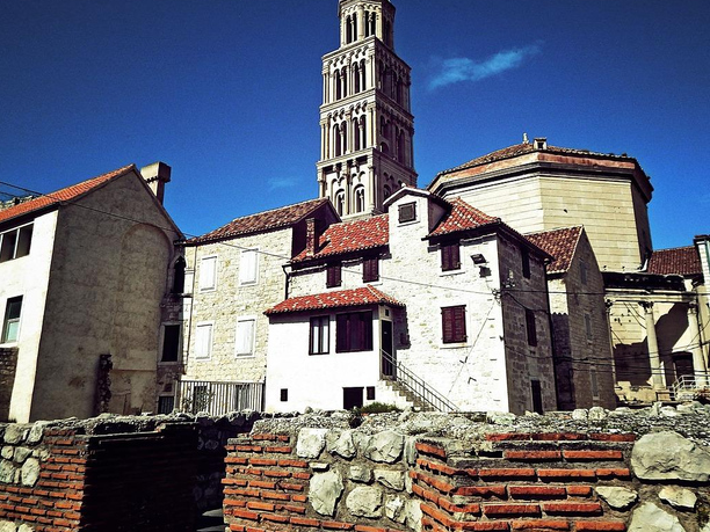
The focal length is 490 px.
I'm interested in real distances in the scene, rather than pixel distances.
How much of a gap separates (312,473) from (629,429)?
106 inches

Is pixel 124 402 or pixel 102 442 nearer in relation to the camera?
pixel 102 442

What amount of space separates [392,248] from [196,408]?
39.0 feet

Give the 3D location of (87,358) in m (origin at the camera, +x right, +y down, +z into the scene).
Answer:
(-12.44, 4.33, 23.62)

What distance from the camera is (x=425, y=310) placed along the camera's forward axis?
2196 centimetres

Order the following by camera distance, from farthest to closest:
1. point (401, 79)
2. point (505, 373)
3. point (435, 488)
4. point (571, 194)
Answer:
point (401, 79) → point (571, 194) → point (505, 373) → point (435, 488)

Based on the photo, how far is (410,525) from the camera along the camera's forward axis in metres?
3.79

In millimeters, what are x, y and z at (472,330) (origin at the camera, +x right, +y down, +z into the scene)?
(4917, 2702, 20363)

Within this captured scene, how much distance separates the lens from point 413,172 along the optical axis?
65389mm

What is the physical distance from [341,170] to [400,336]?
134 feet

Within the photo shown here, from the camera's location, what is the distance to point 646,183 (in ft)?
119

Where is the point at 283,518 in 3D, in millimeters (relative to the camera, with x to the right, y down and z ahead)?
(-648, 2316, 4545)

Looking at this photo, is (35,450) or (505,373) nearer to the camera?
(35,450)

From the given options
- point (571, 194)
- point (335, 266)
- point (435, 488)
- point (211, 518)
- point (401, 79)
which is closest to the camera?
point (435, 488)

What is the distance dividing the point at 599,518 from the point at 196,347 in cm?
2865

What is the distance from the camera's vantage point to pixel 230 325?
2856 cm

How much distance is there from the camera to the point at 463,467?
3.02 meters

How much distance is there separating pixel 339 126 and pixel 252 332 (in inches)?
1622

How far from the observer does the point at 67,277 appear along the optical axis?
76.0 feet

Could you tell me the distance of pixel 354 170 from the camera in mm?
59057

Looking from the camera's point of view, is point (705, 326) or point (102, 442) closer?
point (102, 442)

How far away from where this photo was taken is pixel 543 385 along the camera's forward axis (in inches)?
878

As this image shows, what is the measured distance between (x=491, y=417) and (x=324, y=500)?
8.21 feet
